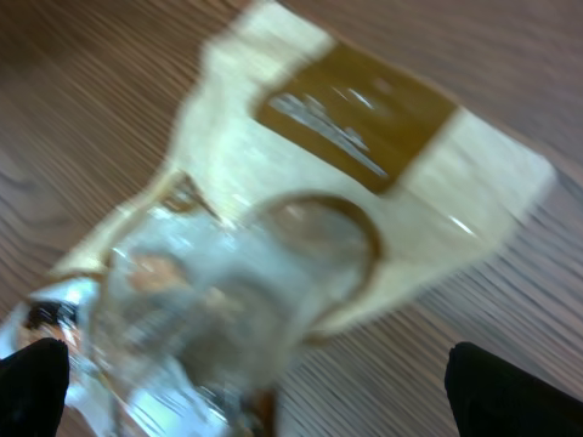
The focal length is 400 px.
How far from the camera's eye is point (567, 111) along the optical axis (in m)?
0.17

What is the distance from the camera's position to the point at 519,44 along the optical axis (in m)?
0.17

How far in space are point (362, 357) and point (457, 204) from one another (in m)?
0.08

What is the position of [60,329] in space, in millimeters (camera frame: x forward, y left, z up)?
(175, 108, -52)

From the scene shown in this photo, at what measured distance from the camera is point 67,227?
219mm

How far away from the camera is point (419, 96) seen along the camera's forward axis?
0.17 meters

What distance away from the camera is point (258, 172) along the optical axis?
161mm

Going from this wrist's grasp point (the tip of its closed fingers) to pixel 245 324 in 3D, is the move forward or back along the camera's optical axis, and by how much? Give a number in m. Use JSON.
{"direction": "forward", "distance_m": 0.063}

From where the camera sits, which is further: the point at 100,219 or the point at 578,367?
the point at 100,219

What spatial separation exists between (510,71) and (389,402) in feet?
0.49

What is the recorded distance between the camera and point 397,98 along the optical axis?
17.0 cm

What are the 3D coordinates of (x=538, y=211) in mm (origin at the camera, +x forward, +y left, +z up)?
(166, -99, 3)

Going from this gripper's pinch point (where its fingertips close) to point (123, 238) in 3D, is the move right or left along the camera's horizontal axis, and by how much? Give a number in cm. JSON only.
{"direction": "left", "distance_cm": 7.3}

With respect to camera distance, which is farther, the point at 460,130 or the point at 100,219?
the point at 100,219

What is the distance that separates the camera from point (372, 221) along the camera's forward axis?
0.16m

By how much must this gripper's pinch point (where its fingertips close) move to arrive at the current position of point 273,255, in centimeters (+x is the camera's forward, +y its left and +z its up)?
(6.6, 0.0, 1.9)

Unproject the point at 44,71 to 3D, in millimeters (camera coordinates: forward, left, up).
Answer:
(236, 157, 94)

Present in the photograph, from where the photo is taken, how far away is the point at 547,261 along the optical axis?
0.16 metres

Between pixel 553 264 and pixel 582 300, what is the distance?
1.6 cm

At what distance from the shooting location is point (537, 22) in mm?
174

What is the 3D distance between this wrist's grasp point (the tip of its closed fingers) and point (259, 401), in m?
0.09

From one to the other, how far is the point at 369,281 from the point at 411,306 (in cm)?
2.1

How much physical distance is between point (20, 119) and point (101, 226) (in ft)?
0.32

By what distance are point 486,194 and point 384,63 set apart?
2.89 inches

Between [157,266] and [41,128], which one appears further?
[41,128]
